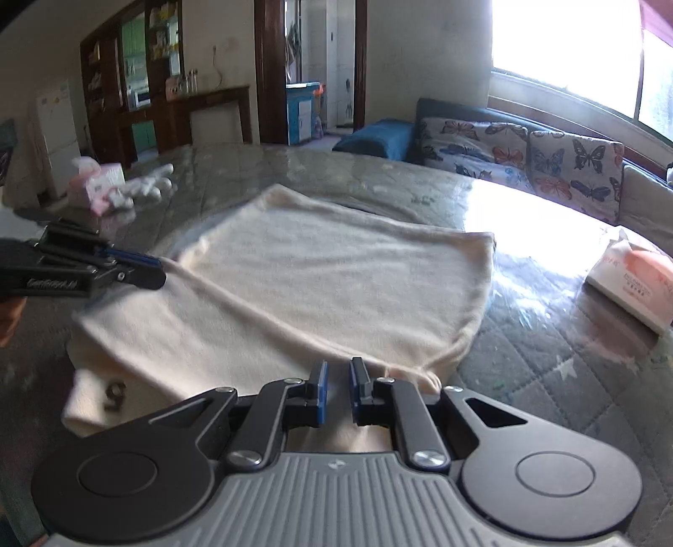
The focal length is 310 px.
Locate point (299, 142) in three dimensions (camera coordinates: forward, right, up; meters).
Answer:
(3.080, -0.404, 1.603)

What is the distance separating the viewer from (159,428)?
0.06 meters

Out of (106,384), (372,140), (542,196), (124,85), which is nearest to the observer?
(106,384)

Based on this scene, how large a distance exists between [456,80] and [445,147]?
54.5cm

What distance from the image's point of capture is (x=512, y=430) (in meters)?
0.06

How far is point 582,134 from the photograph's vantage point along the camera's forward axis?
4.766 ft

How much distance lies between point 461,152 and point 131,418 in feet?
5.44

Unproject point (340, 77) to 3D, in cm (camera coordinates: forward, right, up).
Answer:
(361.5, 5.0, 298.2)

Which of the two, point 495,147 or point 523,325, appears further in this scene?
point 495,147

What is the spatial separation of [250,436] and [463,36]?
2.10 m

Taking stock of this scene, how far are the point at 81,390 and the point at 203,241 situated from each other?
0.20 metres

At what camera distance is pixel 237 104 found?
2028 mm

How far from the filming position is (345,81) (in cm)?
363.4

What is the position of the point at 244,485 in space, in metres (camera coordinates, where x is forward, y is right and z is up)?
(0.044, -0.016, -0.033)

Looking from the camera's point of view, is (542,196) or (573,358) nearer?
(573,358)

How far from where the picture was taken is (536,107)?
1.68 meters

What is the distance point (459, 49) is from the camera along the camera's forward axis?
133.3cm

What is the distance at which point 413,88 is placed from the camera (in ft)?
5.23

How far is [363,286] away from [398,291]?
2.8 centimetres

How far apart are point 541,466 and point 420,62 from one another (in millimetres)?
2073

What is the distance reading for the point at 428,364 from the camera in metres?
0.18

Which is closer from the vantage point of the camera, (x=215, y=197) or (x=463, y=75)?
(x=215, y=197)

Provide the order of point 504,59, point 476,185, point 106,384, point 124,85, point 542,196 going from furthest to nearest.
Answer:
point 124,85, point 504,59, point 542,196, point 476,185, point 106,384
